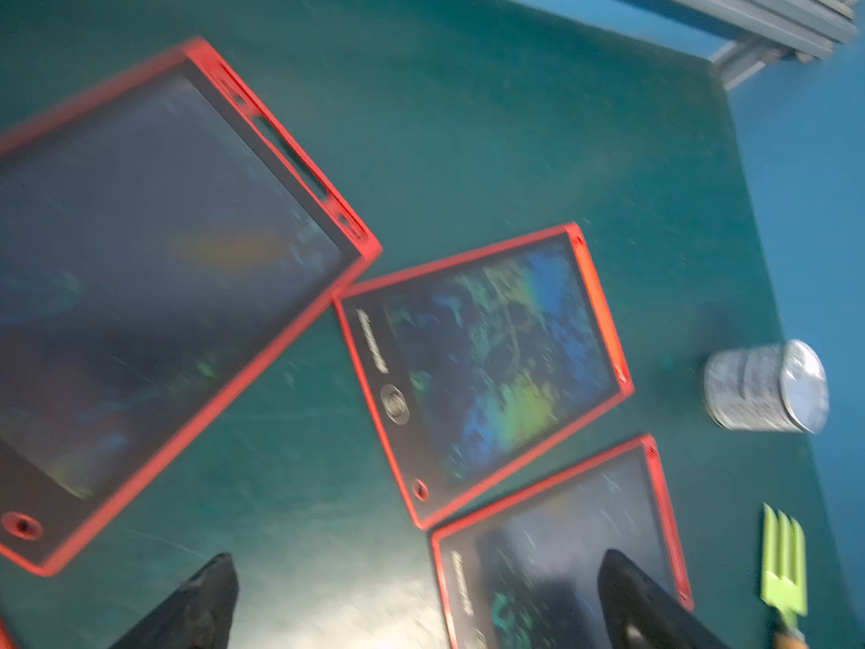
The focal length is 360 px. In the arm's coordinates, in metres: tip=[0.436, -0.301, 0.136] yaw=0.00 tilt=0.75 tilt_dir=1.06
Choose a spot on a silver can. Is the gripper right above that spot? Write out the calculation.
Silver can: pixel (765, 388)
Spot straight below the gripper: (329, 484)
Gap right in the image ≈ 0.350 m
Gap up in the image ≈ 0.056 m
Image right, in the arm's axes = (cos(yaw), sin(yaw)) = (cos(0.00), sin(0.00)) = (1.000, 0.000)
Image up, in the arm's axes = (-sin(yaw), cos(yaw)) = (0.000, 1.000)
Move = gap right × image right + gap up × image up = 0.350 × (1.000, 0.000) + 0.056 × (0.000, 1.000) = (0.350, 0.056) m
Goal = tip + move = (0.436, -0.301) + (0.350, 0.056) = (0.786, -0.245) m
Length of the move = √(0.350² + 0.056²) = 0.354 m
Lined up (within 0.02 m)? 0.354 ≥ 0.02, so no
